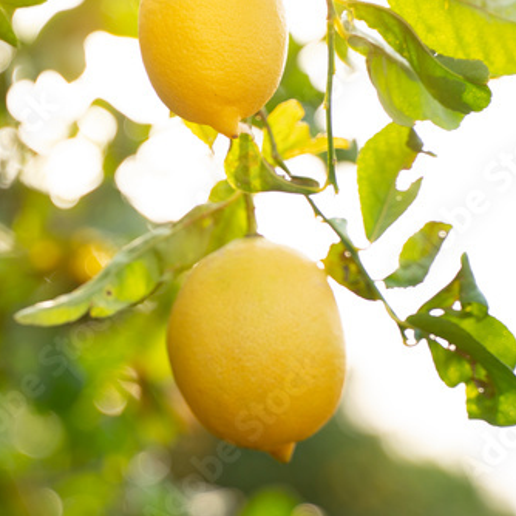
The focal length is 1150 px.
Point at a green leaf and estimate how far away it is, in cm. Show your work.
Position in the image: (145, 264)
Edge pixels: (22, 323), (244, 209)
Apparent size = √((244 - 22)² + (323 - 209)²) = 250 px
Physical size ≈ 10.7 cm
Distance from the camera = focal length × physical size / apparent size = 1150 × 10.7 / 250 = 49.2 cm
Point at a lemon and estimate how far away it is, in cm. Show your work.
Position in the image: (258, 345)
Edge pixels: (240, 240), (278, 459)
Apparent size = √((278 - 240)² + (459 - 240)²) = 222 px
Physical size ≈ 8.7 cm
Distance from the camera = focal length × physical size / apparent size = 1150 × 8.7 / 222 = 45.1 cm
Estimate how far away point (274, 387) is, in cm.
44.3
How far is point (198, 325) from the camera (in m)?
0.45
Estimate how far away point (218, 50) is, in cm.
42.0
